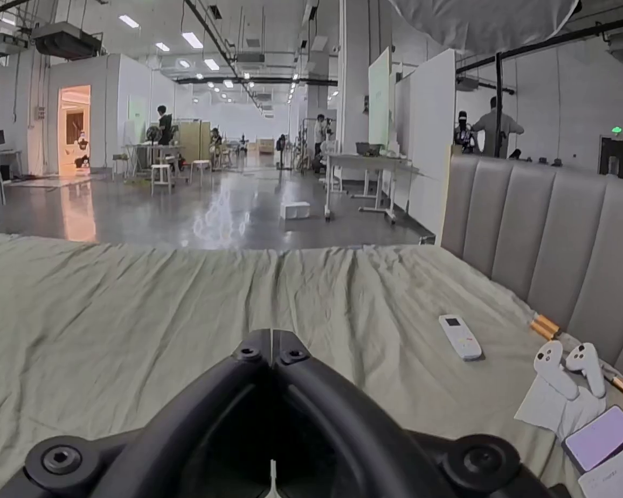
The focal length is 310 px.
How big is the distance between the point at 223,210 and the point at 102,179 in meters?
3.75

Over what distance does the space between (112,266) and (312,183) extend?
5.37 meters

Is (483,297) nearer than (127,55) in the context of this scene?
Yes

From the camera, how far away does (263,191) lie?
486.4 centimetres

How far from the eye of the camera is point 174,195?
4.27 metres

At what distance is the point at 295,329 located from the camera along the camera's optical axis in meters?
0.61

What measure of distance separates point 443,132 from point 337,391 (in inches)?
116.31

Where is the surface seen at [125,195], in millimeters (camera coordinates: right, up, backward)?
(-2904, 779, -4148)

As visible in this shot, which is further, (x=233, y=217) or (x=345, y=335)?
(x=233, y=217)

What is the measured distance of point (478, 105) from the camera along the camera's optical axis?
7.86 m

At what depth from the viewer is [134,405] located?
1.193ft

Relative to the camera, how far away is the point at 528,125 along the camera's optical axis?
22.858ft

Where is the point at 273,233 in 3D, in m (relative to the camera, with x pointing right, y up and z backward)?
(-0.359, 0.141, -2.886)

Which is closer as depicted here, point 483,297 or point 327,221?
point 483,297

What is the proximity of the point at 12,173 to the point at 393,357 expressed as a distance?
8075 mm

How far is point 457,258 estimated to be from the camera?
0.98 meters

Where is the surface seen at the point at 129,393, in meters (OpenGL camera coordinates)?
(-0.265, -0.232, -0.381)

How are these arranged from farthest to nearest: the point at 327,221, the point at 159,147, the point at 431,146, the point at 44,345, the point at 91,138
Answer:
the point at 91,138 → the point at 159,147 → the point at 327,221 → the point at 431,146 → the point at 44,345

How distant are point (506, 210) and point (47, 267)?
1.35 metres

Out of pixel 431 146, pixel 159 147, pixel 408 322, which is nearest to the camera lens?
pixel 408 322

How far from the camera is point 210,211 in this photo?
3.59 m

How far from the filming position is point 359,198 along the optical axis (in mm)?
4757

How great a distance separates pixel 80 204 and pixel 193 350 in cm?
432.1
